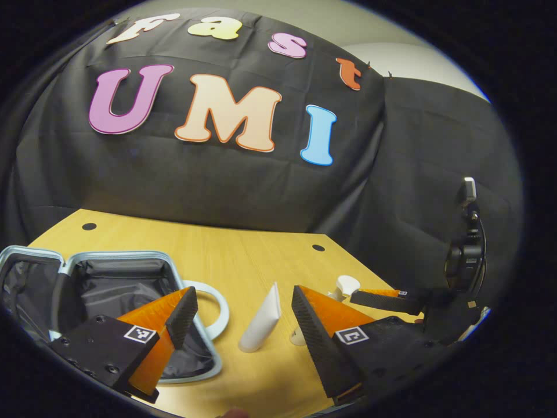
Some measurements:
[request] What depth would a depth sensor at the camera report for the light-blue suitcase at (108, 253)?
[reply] About 23.6 centimeters.
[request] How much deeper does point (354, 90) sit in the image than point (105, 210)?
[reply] That's about 20.6 centimeters.
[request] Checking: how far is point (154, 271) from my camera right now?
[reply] The camera is 29.6 centimeters from point (154, 271).
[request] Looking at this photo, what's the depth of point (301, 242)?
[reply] Estimated at 75.0 centimeters.
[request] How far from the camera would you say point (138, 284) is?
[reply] 26.1 centimeters.
